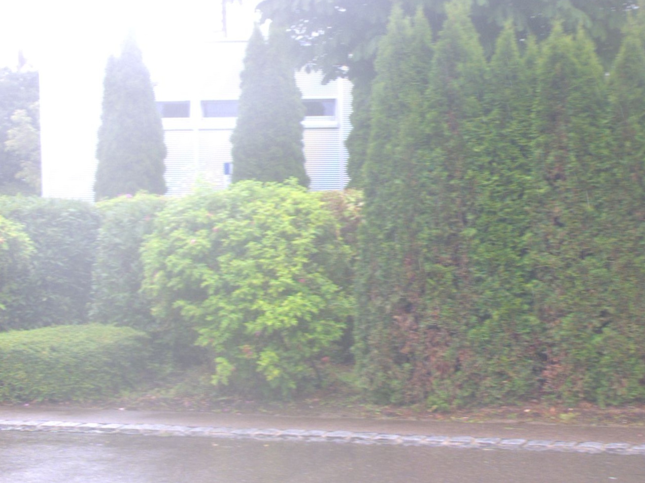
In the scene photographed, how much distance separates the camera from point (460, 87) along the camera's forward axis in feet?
41.9

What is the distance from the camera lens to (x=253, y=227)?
1353cm

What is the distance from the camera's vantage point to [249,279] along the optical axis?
43.7 feet

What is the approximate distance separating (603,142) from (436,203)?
1.30m

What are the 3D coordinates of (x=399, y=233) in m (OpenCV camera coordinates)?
(0.57, -0.06, 12.95)

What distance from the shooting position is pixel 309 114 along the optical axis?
2608cm

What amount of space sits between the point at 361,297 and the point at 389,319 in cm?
232

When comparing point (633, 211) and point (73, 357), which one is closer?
point (633, 211)

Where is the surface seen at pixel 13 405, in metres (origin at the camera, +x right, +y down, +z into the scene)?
(-2.51, 1.33, 14.17)

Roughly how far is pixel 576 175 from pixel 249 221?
9.03ft

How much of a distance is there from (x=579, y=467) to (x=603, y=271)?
1405 mm

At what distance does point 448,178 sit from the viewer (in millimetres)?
12753

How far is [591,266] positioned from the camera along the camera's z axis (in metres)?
12.5

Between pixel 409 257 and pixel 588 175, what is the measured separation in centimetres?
145

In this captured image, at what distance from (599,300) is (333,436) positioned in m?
2.14

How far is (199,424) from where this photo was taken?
12859mm

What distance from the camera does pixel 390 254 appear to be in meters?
13.0

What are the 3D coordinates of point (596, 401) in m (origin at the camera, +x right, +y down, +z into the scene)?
(1.98, 1.15, 12.49)

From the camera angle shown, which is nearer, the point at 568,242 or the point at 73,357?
the point at 568,242

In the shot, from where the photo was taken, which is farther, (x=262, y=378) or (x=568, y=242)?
(x=262, y=378)

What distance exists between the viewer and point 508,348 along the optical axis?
12.7m
